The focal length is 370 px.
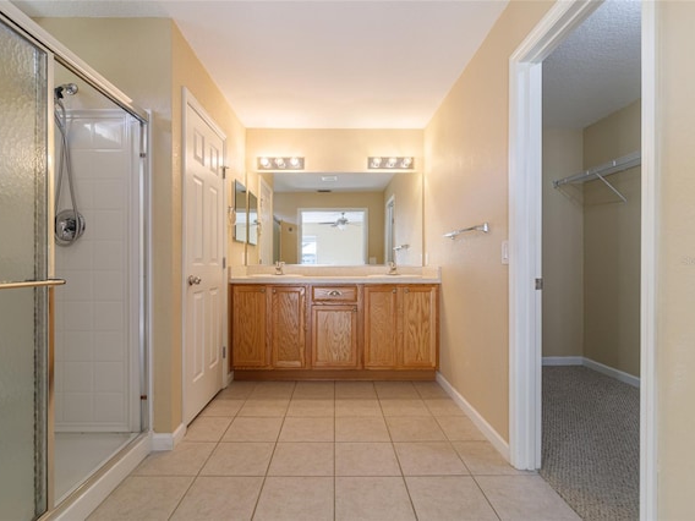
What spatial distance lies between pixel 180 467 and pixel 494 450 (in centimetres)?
156

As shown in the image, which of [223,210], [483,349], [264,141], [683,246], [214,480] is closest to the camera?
[683,246]

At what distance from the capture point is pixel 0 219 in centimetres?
121

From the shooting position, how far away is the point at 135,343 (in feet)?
6.14

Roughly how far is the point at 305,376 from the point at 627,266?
2775mm

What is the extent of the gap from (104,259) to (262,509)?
1448mm

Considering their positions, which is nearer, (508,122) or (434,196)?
(508,122)

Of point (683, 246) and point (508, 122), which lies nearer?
point (683, 246)

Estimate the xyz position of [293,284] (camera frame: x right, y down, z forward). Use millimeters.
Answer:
(-445, 194, 2966)

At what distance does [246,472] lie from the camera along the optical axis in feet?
5.51

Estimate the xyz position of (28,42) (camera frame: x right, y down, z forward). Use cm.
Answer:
(-109, -75, 122)

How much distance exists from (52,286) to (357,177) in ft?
8.78

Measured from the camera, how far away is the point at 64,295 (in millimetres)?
1884

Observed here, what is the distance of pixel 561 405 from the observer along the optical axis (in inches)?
98.9

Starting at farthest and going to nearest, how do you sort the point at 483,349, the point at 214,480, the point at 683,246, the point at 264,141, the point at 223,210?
1. the point at 264,141
2. the point at 223,210
3. the point at 483,349
4. the point at 214,480
5. the point at 683,246

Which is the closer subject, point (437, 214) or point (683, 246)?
point (683, 246)

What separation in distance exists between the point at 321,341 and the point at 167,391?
4.28 feet

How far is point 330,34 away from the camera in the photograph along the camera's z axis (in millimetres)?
2066

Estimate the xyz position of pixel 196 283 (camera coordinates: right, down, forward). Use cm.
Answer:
(-91, 14, 218)

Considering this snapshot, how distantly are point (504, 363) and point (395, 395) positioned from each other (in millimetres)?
1092

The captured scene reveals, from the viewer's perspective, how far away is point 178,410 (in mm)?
1963

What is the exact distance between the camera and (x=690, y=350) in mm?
945

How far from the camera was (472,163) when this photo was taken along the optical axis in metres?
2.27
